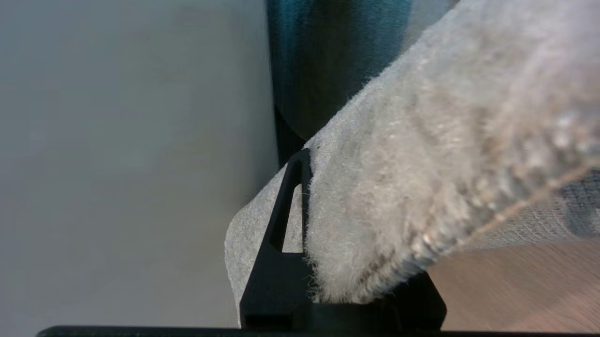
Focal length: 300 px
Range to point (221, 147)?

around 22.8cm

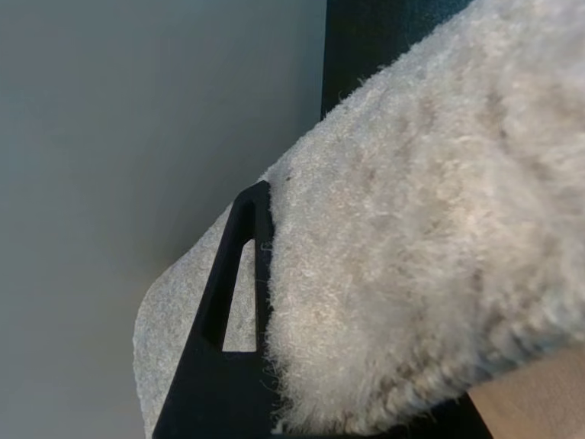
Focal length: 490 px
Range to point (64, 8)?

around 16.9cm

